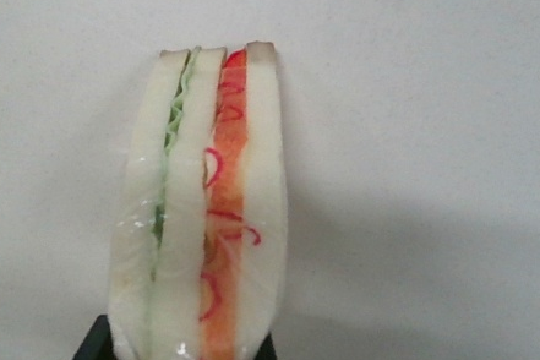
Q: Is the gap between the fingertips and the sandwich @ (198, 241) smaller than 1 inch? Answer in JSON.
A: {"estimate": false}
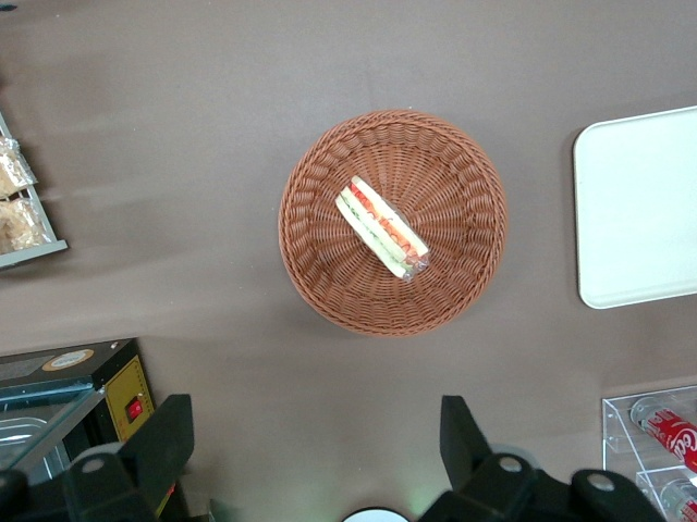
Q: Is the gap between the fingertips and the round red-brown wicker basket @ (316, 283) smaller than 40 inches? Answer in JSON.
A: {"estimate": true}
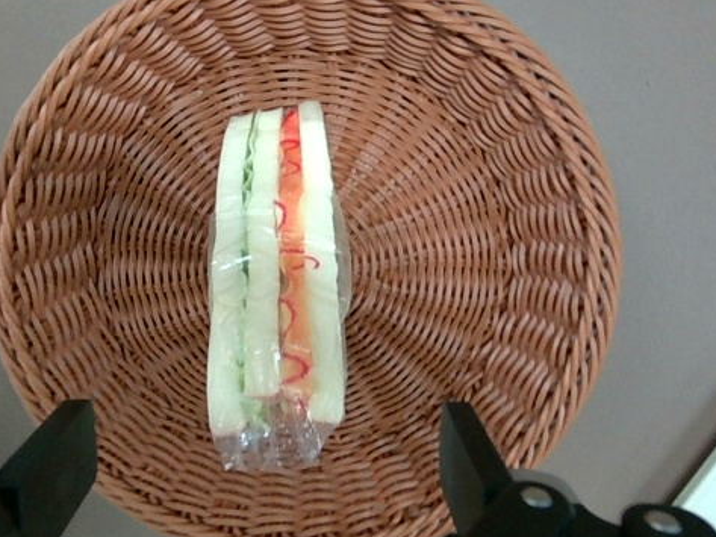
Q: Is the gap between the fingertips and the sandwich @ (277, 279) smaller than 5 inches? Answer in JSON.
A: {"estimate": true}
